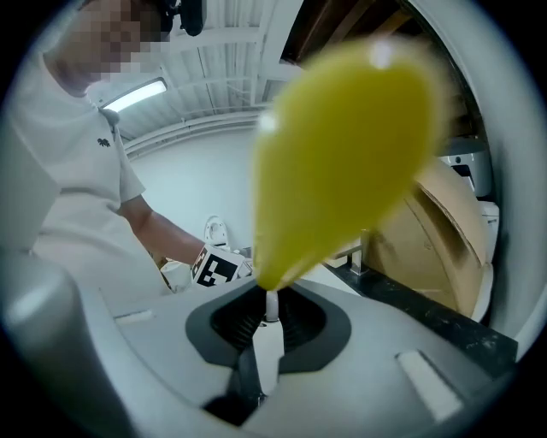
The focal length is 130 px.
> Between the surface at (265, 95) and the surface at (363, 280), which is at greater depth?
the surface at (265, 95)
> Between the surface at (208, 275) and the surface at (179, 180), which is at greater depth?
the surface at (179, 180)
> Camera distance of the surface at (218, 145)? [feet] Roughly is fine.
7ft
